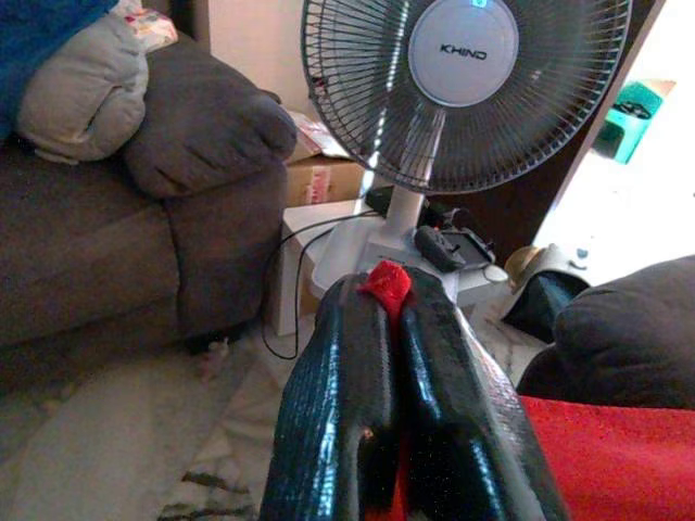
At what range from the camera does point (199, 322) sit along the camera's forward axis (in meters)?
0.909

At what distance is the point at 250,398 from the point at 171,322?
232 millimetres

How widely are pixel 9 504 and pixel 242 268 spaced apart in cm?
54.4

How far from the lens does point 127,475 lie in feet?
2.551

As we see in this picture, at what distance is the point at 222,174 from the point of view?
2.366 ft

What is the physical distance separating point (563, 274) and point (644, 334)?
2.305ft

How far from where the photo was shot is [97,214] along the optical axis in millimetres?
684

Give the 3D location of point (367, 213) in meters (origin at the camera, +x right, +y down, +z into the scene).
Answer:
(0.037, -0.097, 0.940)

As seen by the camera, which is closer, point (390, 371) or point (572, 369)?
point (390, 371)

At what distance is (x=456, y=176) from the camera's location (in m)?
0.551

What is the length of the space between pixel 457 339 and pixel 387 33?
19.15 inches

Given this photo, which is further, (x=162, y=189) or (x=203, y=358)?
(x=203, y=358)

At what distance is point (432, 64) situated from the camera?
17.27 inches

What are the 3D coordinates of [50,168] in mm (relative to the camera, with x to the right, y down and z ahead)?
(-482, -145, 699)

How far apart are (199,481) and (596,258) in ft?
3.454

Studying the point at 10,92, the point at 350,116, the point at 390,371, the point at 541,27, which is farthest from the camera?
the point at 10,92

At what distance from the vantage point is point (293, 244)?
2.844 ft

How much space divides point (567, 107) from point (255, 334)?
2.734 feet

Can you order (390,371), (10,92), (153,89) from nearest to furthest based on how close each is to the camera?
(390,371), (10,92), (153,89)

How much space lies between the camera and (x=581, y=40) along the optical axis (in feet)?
1.533

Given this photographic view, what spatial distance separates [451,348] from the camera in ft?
0.214

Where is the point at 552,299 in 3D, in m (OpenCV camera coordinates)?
(0.529, 0.106, 1.139)

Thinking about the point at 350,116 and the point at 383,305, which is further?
the point at 350,116
